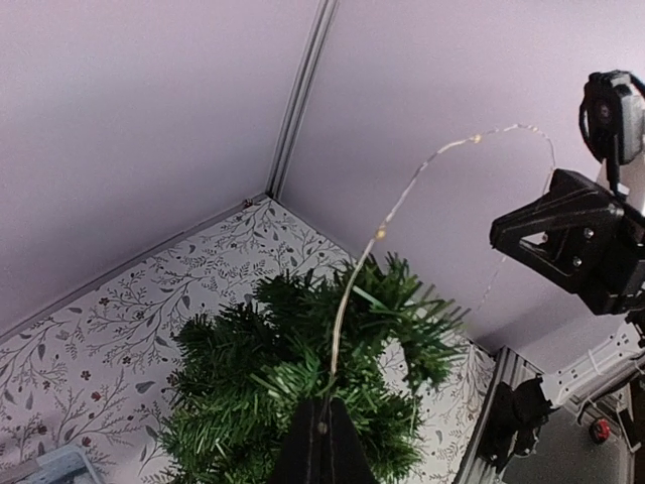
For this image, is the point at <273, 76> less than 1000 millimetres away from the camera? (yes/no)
Yes

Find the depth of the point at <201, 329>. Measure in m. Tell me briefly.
In this image, the depth of the point at <201, 329> is roughly 0.260 metres.

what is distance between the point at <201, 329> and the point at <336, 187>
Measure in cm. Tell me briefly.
The 3D distance between the point at <201, 329> and the point at <336, 187> comes to 62.0 centimetres.

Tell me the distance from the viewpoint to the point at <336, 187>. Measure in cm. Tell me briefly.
The point at <336, 187> sits 83.2 centimetres from the camera.

